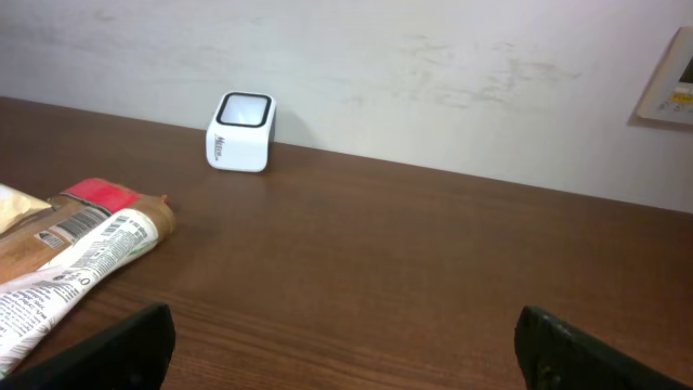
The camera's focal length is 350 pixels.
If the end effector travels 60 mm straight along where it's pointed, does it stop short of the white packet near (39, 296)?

yes

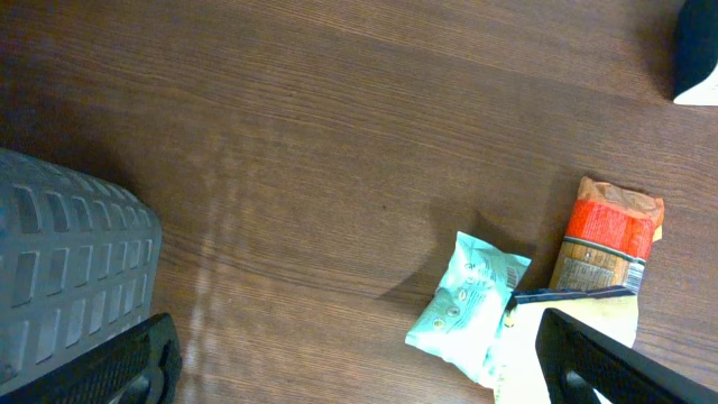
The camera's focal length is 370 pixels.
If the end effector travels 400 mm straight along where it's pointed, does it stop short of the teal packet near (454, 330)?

no

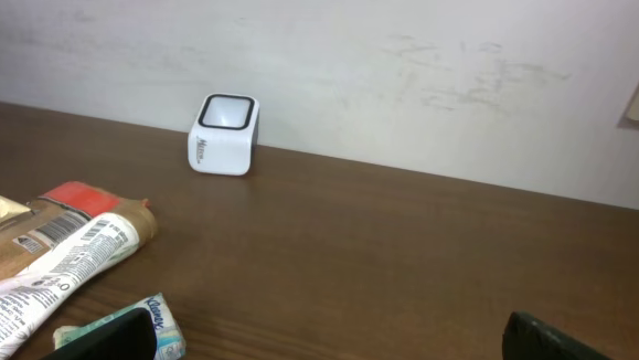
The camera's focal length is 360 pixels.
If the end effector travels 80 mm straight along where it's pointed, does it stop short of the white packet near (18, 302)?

yes

